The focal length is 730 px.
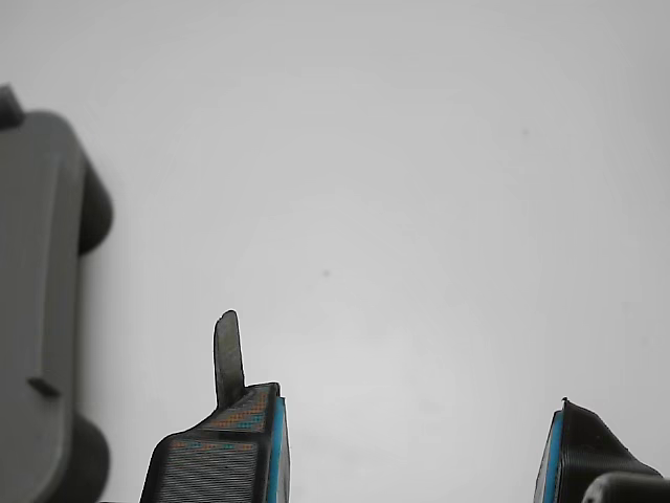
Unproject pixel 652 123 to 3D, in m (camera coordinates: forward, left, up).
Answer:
(0.345, -0.163, 0.077)

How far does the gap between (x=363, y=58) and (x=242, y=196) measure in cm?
10.1

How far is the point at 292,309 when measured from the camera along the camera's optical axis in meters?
0.304

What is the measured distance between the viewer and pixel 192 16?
15.02 inches

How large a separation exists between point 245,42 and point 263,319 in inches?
6.28

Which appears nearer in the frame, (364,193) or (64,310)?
(64,310)

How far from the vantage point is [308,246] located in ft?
1.040

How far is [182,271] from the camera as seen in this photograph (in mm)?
313

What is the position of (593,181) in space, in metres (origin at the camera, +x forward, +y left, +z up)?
(0.329, -0.119, 0.042)

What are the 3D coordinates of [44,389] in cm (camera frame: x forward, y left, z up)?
(22.8, 10.6, -4.2)

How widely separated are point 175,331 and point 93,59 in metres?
0.177

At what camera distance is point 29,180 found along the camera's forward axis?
0.871ft

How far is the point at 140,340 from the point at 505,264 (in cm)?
16.2

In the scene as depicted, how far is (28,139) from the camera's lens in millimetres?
279

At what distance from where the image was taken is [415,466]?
0.902ft

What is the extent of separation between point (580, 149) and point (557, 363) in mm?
112

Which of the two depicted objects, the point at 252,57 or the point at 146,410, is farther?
the point at 252,57

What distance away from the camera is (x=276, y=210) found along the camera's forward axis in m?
0.325

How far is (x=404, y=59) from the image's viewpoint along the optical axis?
36.2 cm

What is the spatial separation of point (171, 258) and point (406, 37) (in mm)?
171
